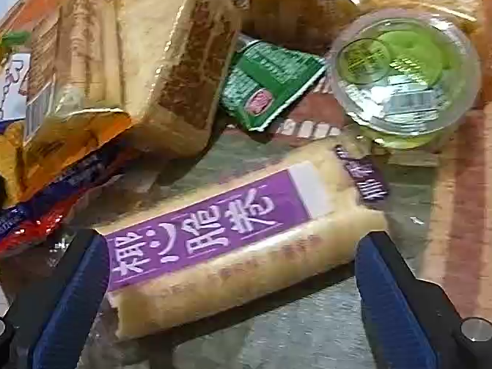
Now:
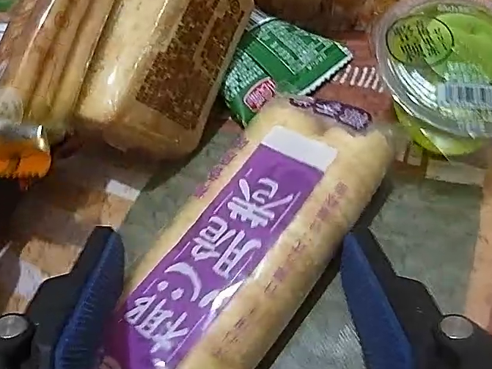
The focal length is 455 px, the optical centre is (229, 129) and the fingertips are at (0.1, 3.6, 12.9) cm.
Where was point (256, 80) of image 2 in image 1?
[252, 91]
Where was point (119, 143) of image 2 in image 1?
[145, 144]
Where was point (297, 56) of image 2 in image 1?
[283, 69]
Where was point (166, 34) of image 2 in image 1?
[178, 51]
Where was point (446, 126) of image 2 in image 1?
[391, 130]
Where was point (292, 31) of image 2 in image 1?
[275, 49]
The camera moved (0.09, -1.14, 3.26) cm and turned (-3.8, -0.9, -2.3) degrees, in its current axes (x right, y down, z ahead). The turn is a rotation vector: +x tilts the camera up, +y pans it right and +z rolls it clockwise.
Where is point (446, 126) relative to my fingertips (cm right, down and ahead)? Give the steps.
Same point in image 1: (391, 130)
Lens distortion: too large to triangulate
Depth ≈ 11.3 cm
Right of the camera ≈ 5.9 cm
Down from the camera ≈ -0.1 cm
From the fingertips = (right, down, depth) − fingertips = (5.9, -0.1, 11.3) − (0.1, 3.6, 12.9) = (5.8, -3.7, -1.6) cm
Is that point where the fingertips would close? no
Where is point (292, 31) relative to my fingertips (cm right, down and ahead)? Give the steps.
Same point in image 1: (275, 49)
Lens distortion: too large to triangulate
Depth ≈ 18.0 cm
Right of the camera = (x − centre x) × depth ÷ focal length = (292 − 229) × 18.0 ÷ 455 = 2.5 cm
Down from the camera = (y − centre y) × depth ÷ focal length = (31 − 129) × 18.0 ÷ 455 = -3.9 cm
From the fingertips = (right, down, depth) − fingertips = (2.5, -3.9, 18.0) − (0.1, 3.6, 12.9) = (2.4, -7.5, 5.1) cm
Is that point where the fingertips would close? no
